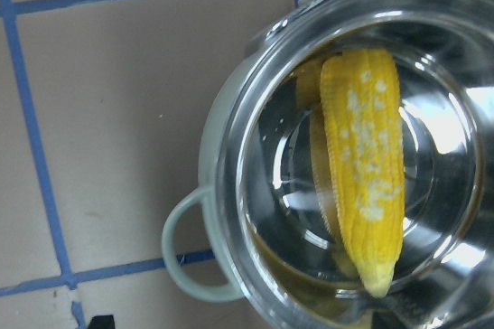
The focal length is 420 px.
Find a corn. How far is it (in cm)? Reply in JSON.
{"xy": [358, 81], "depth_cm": 27.0}
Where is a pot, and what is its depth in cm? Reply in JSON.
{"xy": [280, 259], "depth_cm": 33.1}
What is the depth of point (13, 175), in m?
0.361
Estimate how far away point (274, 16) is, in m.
0.356
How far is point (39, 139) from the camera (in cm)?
35.9
